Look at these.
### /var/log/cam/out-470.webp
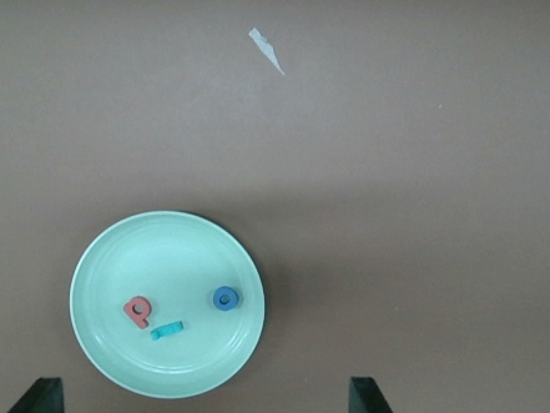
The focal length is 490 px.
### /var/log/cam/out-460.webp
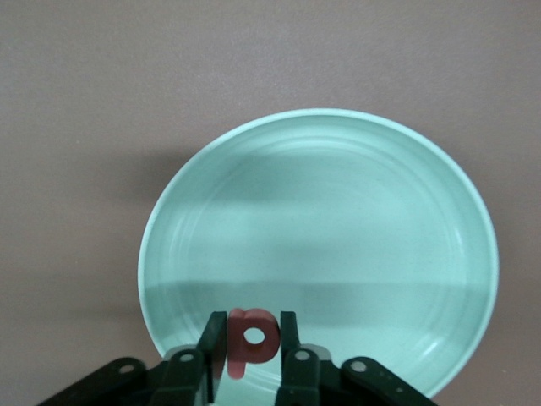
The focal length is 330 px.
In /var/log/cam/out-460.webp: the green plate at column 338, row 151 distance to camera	181 millimetres
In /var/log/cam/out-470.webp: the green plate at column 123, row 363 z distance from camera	501 millimetres
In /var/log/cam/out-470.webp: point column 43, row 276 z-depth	497 millimetres
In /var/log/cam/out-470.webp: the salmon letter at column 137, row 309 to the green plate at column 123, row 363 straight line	60 millimetres
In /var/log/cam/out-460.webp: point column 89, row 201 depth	199 millimetres
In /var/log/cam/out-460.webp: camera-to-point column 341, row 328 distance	210 millimetres
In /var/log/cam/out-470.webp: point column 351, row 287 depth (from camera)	517 millimetres
